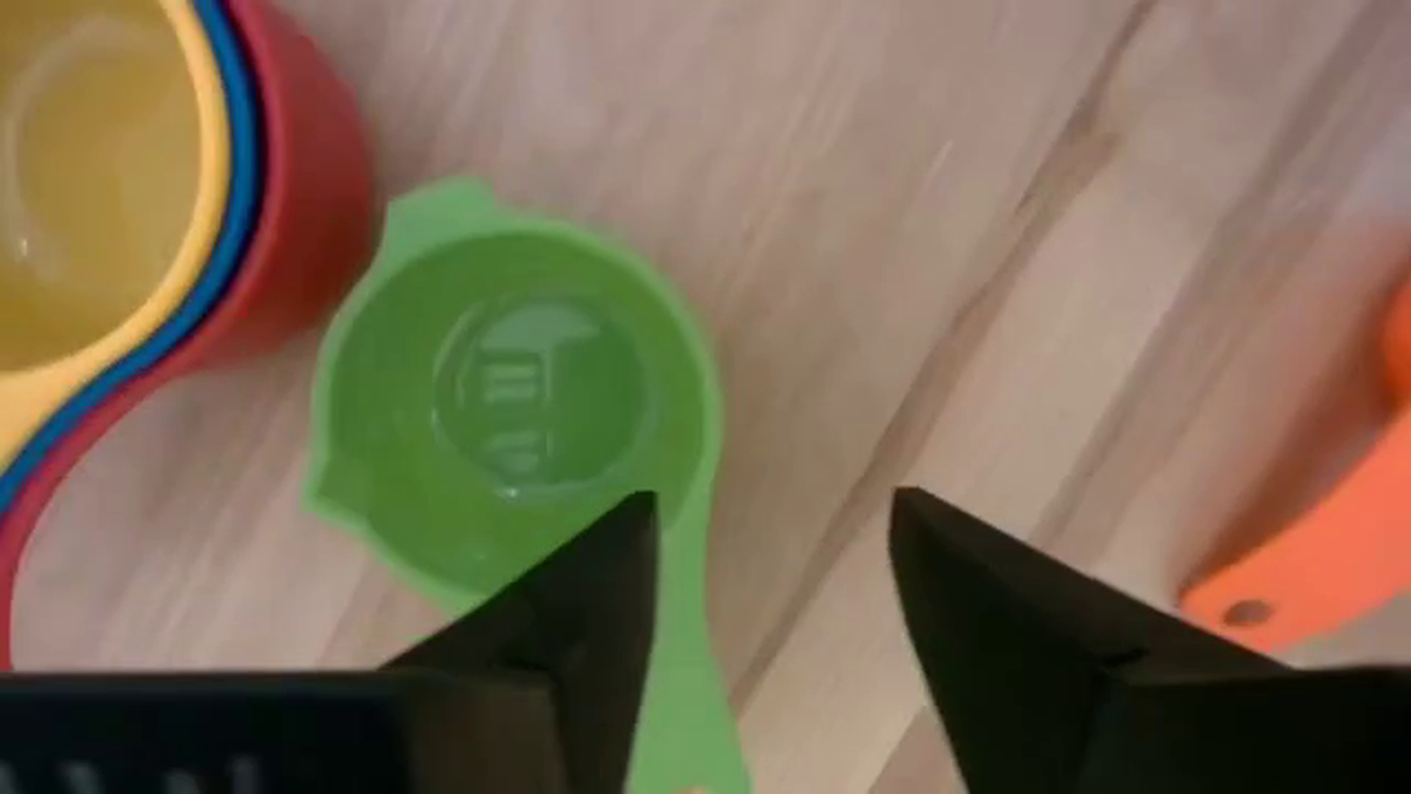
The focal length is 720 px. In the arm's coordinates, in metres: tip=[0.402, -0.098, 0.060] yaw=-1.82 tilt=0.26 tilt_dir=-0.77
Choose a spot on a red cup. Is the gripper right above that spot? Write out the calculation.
Red cup: pixel (316, 195)
Where the gripper would land: (719, 450)
Gap right in the picture ≈ -0.074 m
Gap up in the picture ≈ 0.053 m
Picture right, in the arm's axes = (cos(yaw), sin(yaw)) = (cos(-1.82), sin(-1.82)) = (-0.247, -0.969)
Picture up, in the arm's axes = (-sin(yaw), cos(yaw)) = (0.969, -0.247)
Move = gap right × picture right + gap up × picture up = -0.074 × (-0.247, -0.969) + 0.053 × (0.969, -0.247) = (0.070, 0.059) m
New position = tip + move = (0.402, -0.098) + (0.070, 0.059) = (0.472, -0.039) m
Length of the move = √(0.070² + 0.059²) = 0.092 m
Lined up (within 0.02 m)? 0.092 ≥ 0.02, so no
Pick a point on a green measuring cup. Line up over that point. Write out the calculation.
Green measuring cup: pixel (519, 409)
Where the gripper would land: (719, 450)
Gap right in the picture ≈ -0.046 m
Gap up in the picture ≈ 0.012 m
Picture right, in the arm's axes = (cos(yaw), sin(yaw)) = (cos(-1.82), sin(-1.82)) = (-0.247, -0.969)
Picture up, in the arm's axes = (-sin(yaw), cos(yaw)) = (0.969, -0.247)
Move = gap right × picture right + gap up × picture up = -0.046 × (-0.247, -0.969) + 0.012 × (0.969, -0.247) = (0.023, 0.042) m
New position = tip + move = (0.402, -0.098) + (0.023, 0.042) = (0.425, -0.056) m
Length of the move = √(0.023² + 0.042²) = 0.048 m
Lined up before moving (within 0.02 m)? 0.048 ≥ 0.02, so no
